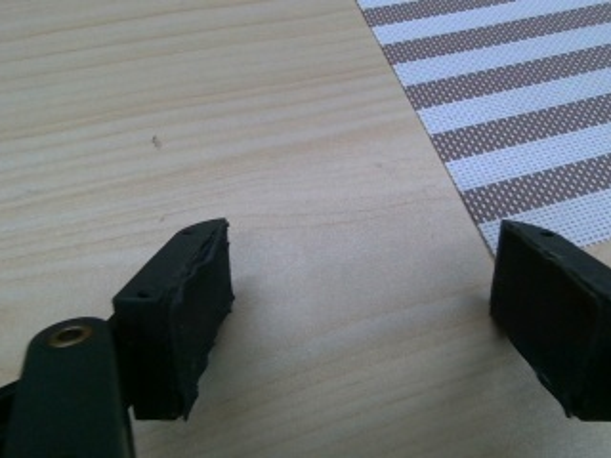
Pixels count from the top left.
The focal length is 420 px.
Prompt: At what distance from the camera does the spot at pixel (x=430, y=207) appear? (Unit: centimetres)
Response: 11.7 cm

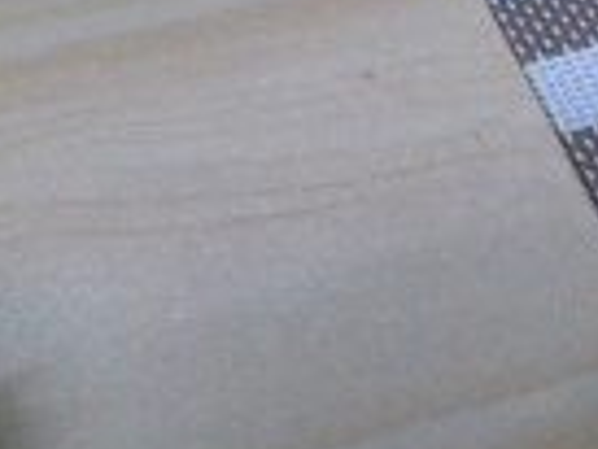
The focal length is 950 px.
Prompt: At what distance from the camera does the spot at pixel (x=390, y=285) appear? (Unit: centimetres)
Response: 10.7 cm

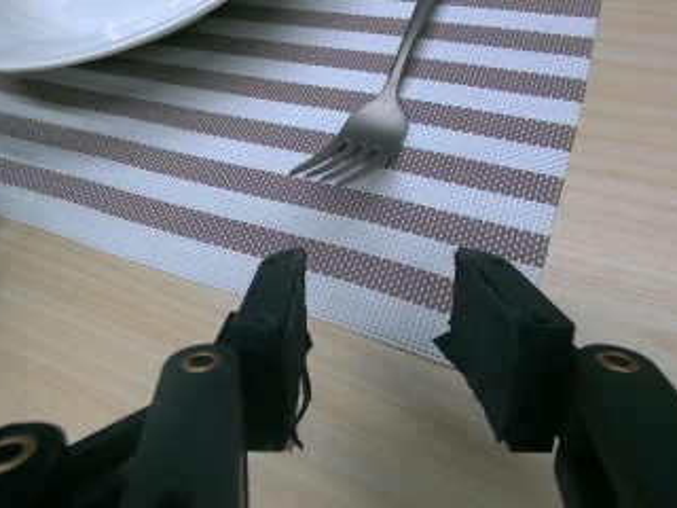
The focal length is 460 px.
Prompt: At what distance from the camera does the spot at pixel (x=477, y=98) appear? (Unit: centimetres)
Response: 17.2 cm

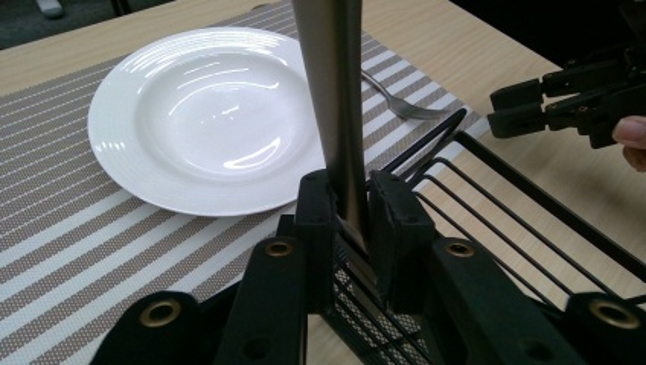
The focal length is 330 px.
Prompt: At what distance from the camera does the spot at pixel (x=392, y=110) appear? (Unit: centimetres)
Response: 34.0 cm

